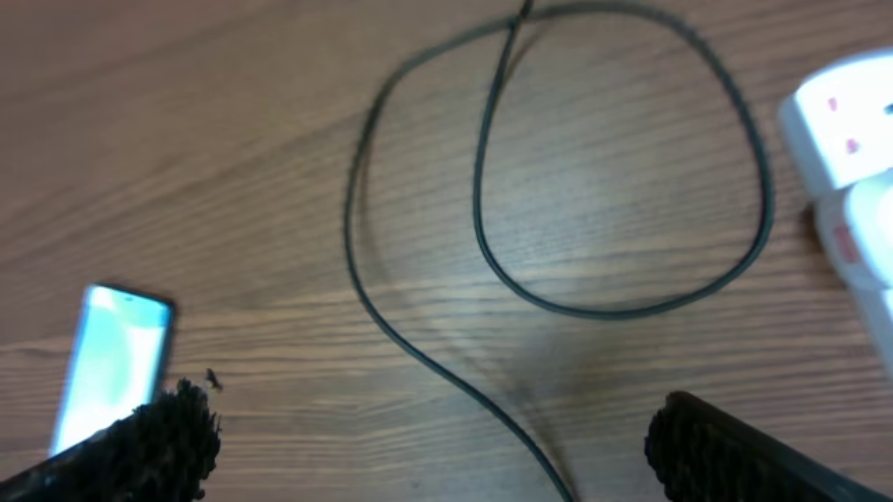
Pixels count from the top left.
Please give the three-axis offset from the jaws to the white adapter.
It's 19.1cm to the right, 3.9cm up and 15.6cm forward.
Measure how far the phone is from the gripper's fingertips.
The fingertips are 32.7cm from the phone.
